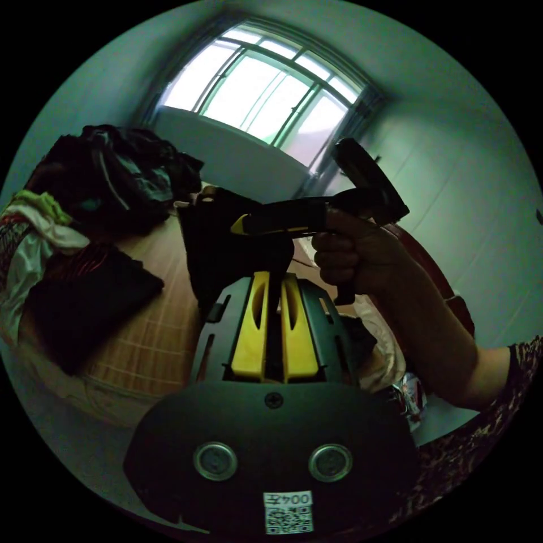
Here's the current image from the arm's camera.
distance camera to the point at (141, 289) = 41.1 cm
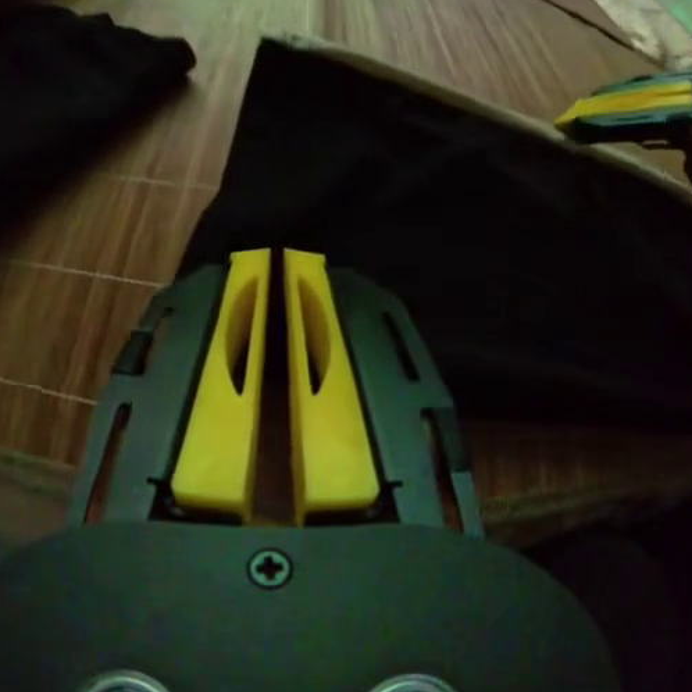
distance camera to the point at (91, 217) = 23.4 cm
